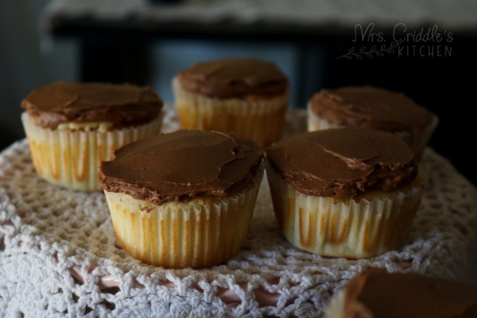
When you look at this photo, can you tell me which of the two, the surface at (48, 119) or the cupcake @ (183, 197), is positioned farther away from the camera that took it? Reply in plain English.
The surface at (48, 119) is deeper.

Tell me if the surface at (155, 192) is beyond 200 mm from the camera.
Yep.

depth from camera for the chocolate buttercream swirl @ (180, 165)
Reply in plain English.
Approximately 369 mm.

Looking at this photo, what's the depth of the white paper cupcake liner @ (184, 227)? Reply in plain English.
Estimated at 368 mm.

